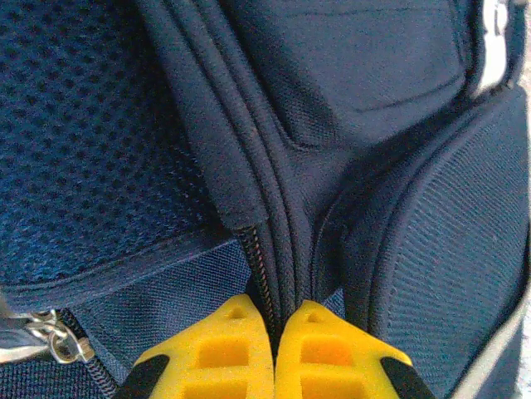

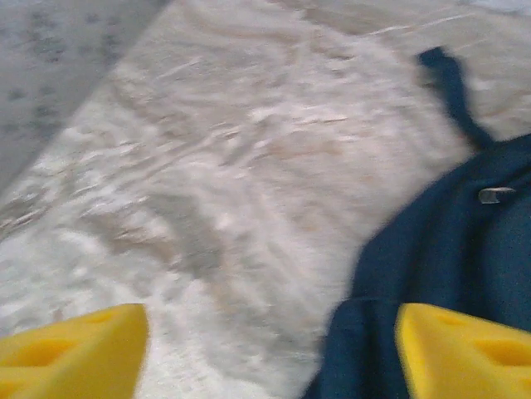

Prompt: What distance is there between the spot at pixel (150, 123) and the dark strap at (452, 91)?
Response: 27.8 cm

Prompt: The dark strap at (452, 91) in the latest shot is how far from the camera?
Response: 29.4 cm

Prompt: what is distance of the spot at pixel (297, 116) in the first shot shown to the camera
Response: 9.0 cm

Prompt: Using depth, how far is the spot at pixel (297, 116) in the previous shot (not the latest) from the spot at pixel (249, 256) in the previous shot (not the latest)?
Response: 4.0 cm

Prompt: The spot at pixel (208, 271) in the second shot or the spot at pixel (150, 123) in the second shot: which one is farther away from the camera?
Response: the spot at pixel (150, 123) in the second shot

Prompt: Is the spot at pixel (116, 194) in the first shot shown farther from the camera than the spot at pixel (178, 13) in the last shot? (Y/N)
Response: N

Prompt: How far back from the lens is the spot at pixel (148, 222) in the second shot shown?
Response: 25.9 cm

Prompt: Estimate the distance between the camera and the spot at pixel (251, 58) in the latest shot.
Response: 32.8 cm

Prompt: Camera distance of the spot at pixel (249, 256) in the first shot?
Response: 8.1 cm

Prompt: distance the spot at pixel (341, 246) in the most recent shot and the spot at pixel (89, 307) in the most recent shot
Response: 19.0 cm

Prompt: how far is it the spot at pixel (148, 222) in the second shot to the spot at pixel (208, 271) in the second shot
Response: 6.5 cm

